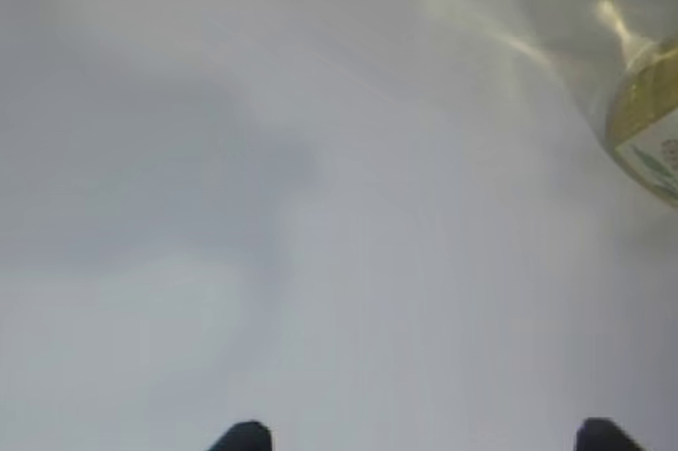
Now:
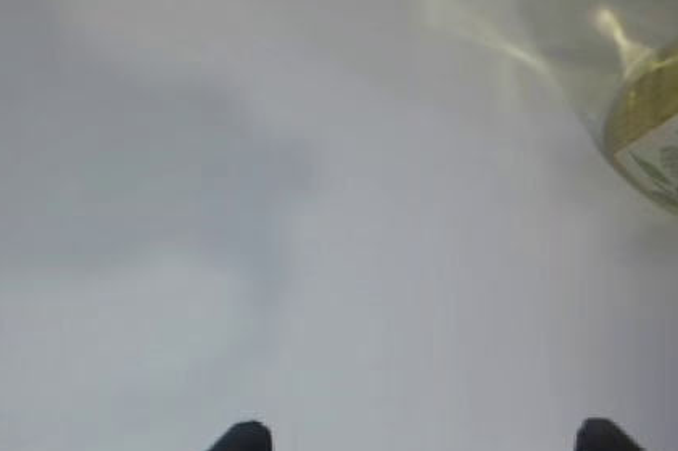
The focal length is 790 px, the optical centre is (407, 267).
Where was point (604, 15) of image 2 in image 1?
[606, 7]
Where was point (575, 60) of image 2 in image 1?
[576, 53]
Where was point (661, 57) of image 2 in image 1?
[663, 49]
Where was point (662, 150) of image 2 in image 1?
[664, 143]
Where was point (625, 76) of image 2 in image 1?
[627, 69]
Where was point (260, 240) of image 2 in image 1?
[259, 235]
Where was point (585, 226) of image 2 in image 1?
[586, 220]
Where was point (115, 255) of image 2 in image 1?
[114, 250]
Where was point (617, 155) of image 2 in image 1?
[619, 148]
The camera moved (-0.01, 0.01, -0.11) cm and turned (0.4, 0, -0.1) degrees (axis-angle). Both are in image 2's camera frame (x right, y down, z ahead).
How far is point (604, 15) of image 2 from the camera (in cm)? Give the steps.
Match in image 1: (606, 7)
Lens distortion: small
With the camera's turn undone = (606, 7) rotated by (-0.4, 0, 0.1) degrees = (606, 13)
Parallax in x = 606 - 604 = 2 px, too small to triangulate
Estimated depth ~ 32.2 cm
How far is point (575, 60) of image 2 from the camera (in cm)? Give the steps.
Match in image 1: (576, 53)
Lens distortion: small
With the camera's turn undone = (576, 53) rotated by (-0.4, 0, 0.1) degrees = (576, 59)
Parallax in x = 576 - 575 = 1 px, too small to triangulate
Estimated depth ~ 32.1 cm
